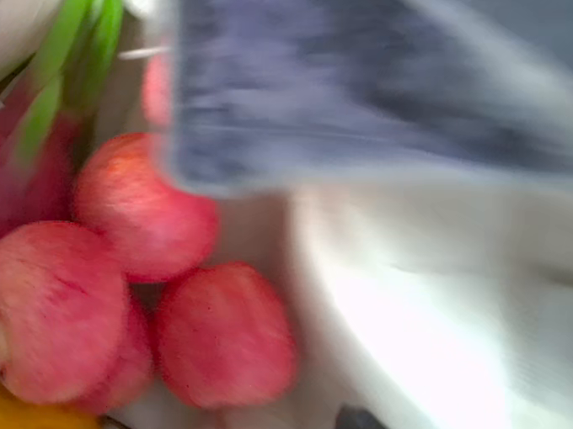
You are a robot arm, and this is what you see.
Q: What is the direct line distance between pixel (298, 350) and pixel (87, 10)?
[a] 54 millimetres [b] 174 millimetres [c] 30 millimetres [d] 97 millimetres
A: b
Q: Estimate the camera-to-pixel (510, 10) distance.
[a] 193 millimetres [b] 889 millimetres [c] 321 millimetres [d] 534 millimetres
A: c
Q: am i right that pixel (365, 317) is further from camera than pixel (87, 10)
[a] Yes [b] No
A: b
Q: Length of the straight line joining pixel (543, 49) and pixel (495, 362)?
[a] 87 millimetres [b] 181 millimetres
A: b
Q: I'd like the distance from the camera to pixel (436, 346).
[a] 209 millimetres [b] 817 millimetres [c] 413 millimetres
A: a
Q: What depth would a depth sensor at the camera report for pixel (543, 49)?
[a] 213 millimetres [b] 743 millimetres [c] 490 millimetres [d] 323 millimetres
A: d
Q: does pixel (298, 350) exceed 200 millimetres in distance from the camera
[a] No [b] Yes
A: b
